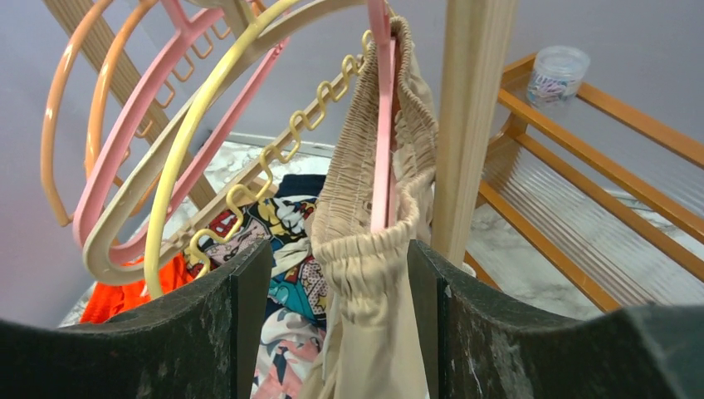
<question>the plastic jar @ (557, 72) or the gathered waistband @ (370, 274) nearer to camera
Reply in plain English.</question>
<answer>Between the plastic jar @ (557, 72) and the gathered waistband @ (370, 274), the one more in the foreground is the gathered waistband.</answer>
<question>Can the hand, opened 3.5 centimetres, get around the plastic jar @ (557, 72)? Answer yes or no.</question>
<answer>no</answer>
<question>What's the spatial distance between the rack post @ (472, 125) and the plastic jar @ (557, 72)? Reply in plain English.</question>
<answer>The vector from the rack post @ (472, 125) to the plastic jar @ (557, 72) has a length of 31.9 centimetres.</answer>
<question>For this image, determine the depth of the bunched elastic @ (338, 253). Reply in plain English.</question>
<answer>The depth of the bunched elastic @ (338, 253) is 16.7 centimetres.</answer>
